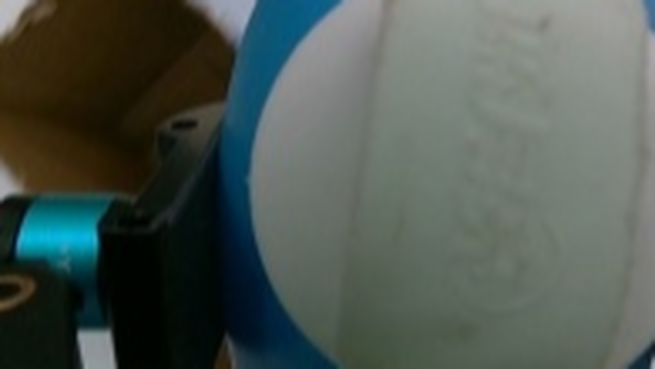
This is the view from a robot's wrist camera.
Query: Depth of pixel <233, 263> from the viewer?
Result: Approximately 9.3 centimeters.
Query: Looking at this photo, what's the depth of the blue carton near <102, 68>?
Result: Approximately 37.6 centimeters.
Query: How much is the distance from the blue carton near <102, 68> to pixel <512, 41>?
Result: Approximately 34.4 centimeters.
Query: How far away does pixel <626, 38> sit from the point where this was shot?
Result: Approximately 6.1 centimeters.
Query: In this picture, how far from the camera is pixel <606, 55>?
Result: Approximately 6.0 centimeters.
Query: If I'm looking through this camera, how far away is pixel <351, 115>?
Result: Approximately 6.6 centimeters.
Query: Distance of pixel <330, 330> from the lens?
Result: Approximately 6.9 centimeters.
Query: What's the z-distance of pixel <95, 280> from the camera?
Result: Approximately 8.2 centimeters.
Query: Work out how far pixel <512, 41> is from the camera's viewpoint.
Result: Approximately 6.0 centimeters.
